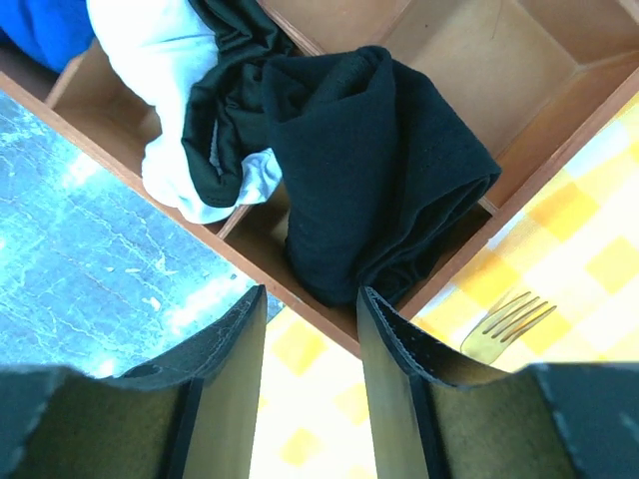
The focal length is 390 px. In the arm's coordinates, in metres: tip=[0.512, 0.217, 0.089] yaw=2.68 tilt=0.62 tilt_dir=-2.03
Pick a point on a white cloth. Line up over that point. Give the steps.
White cloth: at (156, 42)
Going straight down, the gripper lands at: (312, 277)
Gap right in the picture ≈ -0.059 m
Gap up in the picture ≈ 0.094 m
Picture right, in the arm's axes = (cos(yaw), sin(yaw)) = (cos(2.68), sin(2.68)) = (-0.895, 0.445)
Picture up, in the arm's axes = (-sin(yaw), cos(yaw)) = (-0.445, -0.895)
Move = gap right × picture right + gap up × picture up = -0.059 × (-0.895, 0.445) + 0.094 × (-0.445, -0.895) = (0.011, -0.110) m
Target = tip + move = (0.512, 0.217) + (0.011, -0.110) = (0.523, 0.107) m
Distance to move = √(0.011² + (-0.110)²) = 0.111 m
Lined up before moving (within 0.02 m)? 0.111 ≥ 0.02, so no
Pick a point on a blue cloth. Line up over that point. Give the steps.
Blue cloth: at (52, 30)
Going straight down, the gripper lands at: (312, 277)
Gap right in the picture ≈ -0.094 m
Gap up in the picture ≈ 0.096 m
Picture right, in the arm's axes = (cos(yaw), sin(yaw)) = (cos(2.68), sin(2.68)) = (-0.895, 0.445)
Picture up, in the arm's axes = (-sin(yaw), cos(yaw)) = (-0.445, -0.895)
Move = gap right × picture right + gap up × picture up = -0.094 × (-0.895, 0.445) + 0.096 × (-0.445, -0.895) = (0.041, -0.128) m
Target = tip + move = (0.512, 0.217) + (0.041, -0.128) = (0.553, 0.089) m
Distance to move = √(0.041² + (-0.128)²) = 0.134 m
Lined up before moving (within 0.02 m)? 0.134 ≥ 0.02, so no
